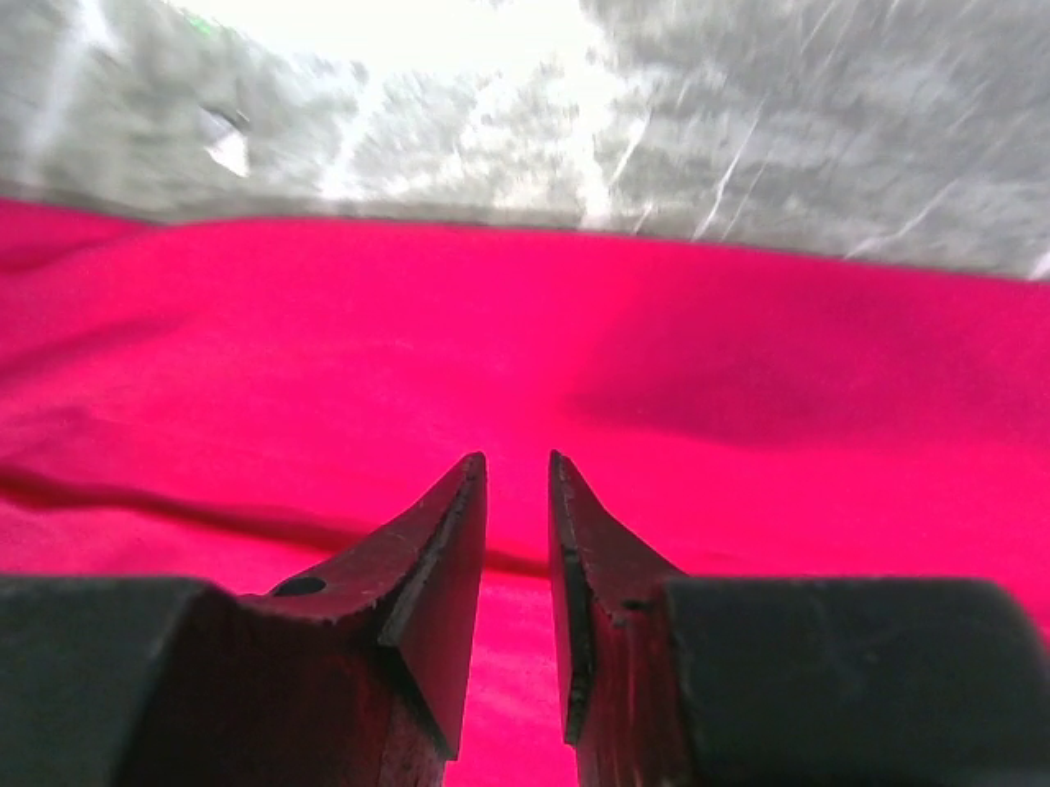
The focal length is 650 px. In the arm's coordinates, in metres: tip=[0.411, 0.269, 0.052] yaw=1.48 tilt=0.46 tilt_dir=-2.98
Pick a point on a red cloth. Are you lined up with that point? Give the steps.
Red cloth: at (232, 394)
Spot straight below the gripper: (535, 407)
Gap right in the picture ≈ -0.089 m
Gap up in the picture ≈ 0.000 m
Picture right, in the arm's axes = (cos(yaw), sin(yaw)) = (cos(1.48), sin(1.48)) = (0.091, 0.996)
Picture up, in the arm's axes = (-sin(yaw), cos(yaw)) = (-0.996, 0.091)
Move = gap right * picture right + gap up * picture up = -0.089 * (0.091, 0.996) + 0.000 * (-0.996, 0.091) = (-0.008, -0.089) m
New position = tip + move = (0.411, 0.269) + (-0.008, -0.089) = (0.403, 0.180) m
Length of the move = sqrt((-0.008)^2 + (-0.089)^2) = 0.089 m
Lined up (within 0.02 m)? 0.089 >= 0.02, so no
